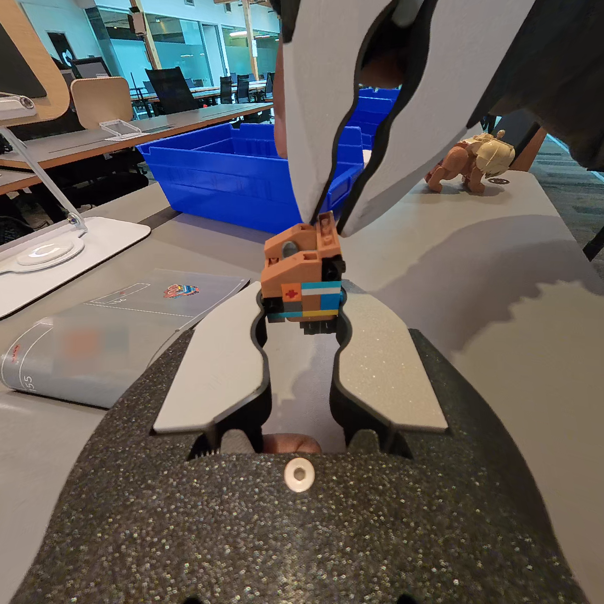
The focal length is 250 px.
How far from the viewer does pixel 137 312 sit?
21.7 cm

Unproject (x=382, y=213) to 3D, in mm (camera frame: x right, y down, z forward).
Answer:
(34, -37, 105)

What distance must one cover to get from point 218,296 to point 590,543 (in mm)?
286

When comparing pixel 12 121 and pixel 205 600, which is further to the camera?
pixel 12 121

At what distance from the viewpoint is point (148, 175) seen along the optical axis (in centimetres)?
320.0

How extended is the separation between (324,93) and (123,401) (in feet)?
0.362

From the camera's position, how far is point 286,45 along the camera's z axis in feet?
0.257

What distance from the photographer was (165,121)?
2.033 metres

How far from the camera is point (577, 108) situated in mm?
178

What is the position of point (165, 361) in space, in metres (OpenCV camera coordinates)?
(-0.043, 0.019, 0.080)

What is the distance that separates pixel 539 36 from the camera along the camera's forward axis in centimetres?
7.6

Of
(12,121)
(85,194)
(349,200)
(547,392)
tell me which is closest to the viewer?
(349,200)

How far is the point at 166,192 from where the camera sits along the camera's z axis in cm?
42.6

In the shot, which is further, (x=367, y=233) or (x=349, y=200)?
(x=367, y=233)

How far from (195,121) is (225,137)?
188.5cm

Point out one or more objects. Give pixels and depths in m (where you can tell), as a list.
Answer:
- narrow brown plate (327,230): 0.102 m
- grey table (457,327): 0.226 m
- blue bin (228,176): 0.336 m
- open instruction booklet (114,327)

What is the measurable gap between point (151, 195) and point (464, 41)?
588 mm

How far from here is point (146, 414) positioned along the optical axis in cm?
6.5
